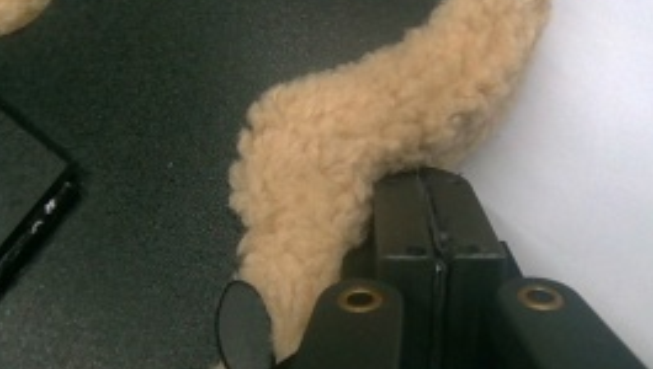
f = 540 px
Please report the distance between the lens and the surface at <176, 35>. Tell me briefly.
12.8 centimetres, roughly.
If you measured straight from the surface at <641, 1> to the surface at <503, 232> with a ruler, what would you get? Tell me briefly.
Looks like 7.7 centimetres.
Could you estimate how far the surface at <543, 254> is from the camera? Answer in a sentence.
The depth is 11.2 centimetres.
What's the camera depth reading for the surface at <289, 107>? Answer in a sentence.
It's roughly 10.9 centimetres from the lens.
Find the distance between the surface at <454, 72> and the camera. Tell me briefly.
Around 10.7 centimetres.
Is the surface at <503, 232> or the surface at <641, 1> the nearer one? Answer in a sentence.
It looks like the surface at <503, 232> is nearer.
